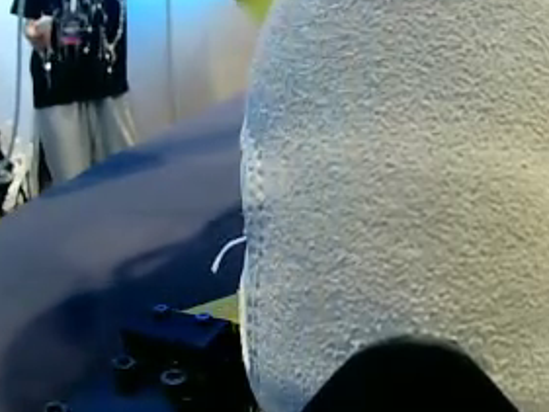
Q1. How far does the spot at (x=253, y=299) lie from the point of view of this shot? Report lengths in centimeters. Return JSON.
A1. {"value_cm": 7.6}

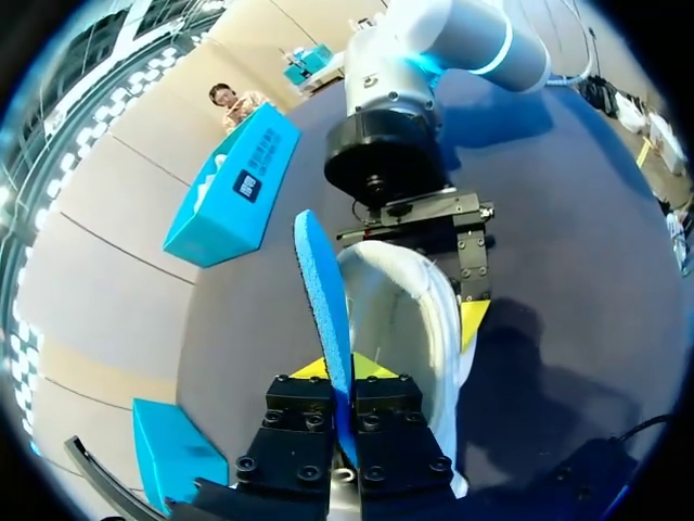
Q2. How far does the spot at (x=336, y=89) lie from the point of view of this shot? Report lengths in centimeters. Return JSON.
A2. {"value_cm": 59.0}

